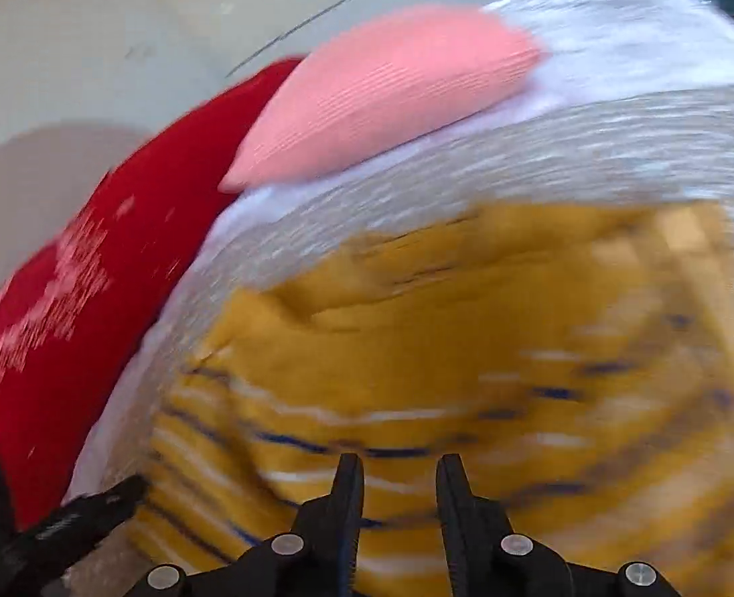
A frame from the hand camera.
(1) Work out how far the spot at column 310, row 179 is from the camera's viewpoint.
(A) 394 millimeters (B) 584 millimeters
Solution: (B)
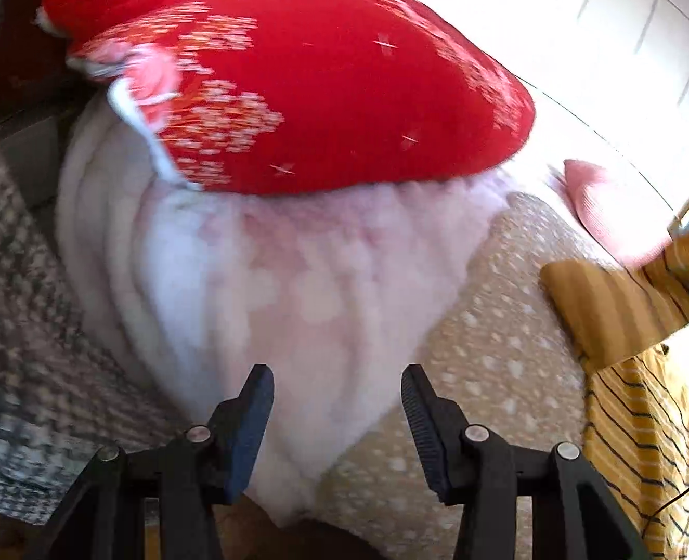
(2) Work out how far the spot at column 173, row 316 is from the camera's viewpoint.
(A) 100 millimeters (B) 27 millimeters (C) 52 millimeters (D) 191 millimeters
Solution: (D)
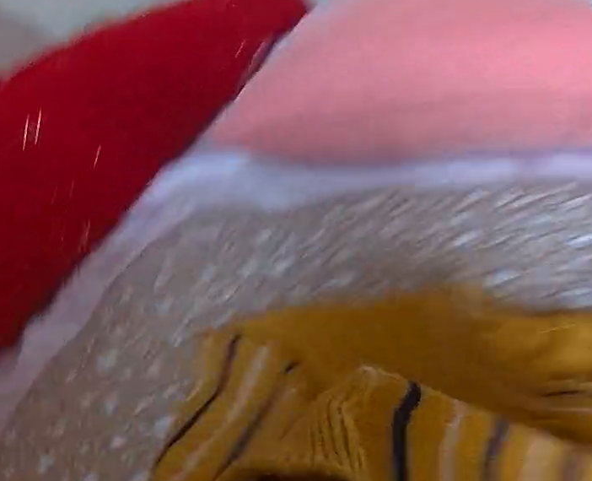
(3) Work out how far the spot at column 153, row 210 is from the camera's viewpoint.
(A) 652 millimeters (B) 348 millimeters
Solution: (A)
